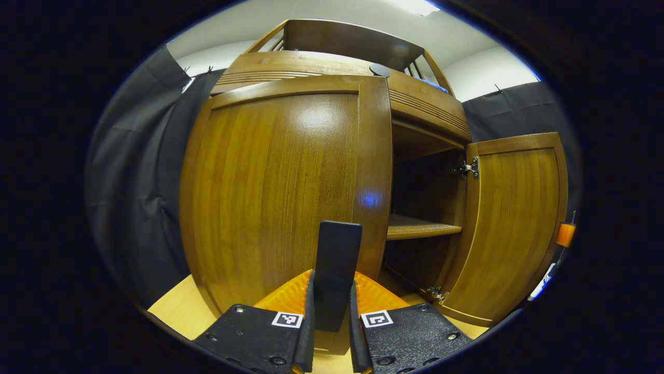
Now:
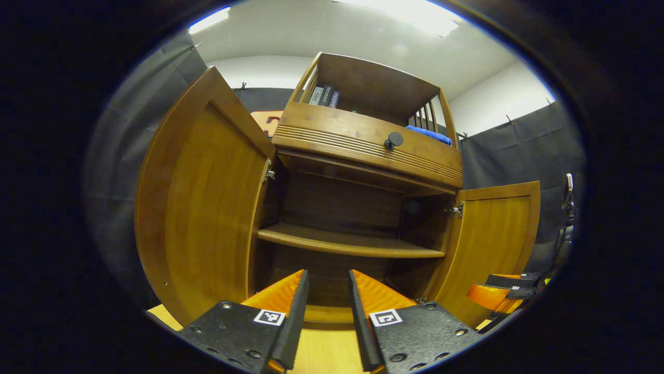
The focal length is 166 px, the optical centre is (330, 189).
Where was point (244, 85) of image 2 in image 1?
[210, 68]
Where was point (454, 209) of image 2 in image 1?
[466, 167]
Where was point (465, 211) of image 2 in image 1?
[481, 169]
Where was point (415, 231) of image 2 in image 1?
[416, 203]
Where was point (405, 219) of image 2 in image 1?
[401, 190]
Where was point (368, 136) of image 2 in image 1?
[341, 69]
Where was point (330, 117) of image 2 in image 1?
[289, 57]
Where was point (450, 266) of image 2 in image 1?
[470, 244]
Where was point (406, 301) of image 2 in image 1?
on the gripper
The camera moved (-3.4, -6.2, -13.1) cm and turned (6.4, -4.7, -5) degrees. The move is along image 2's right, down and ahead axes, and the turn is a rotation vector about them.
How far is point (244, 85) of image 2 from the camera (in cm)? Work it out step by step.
Match in image 1: (210, 68)
Lens distortion: too large to triangulate
Depth by eye ~ 90.9 cm
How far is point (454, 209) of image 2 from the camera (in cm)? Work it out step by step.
Match in image 1: (466, 167)
Lens distortion: too large to triangulate
Depth by eye ~ 37.8 cm
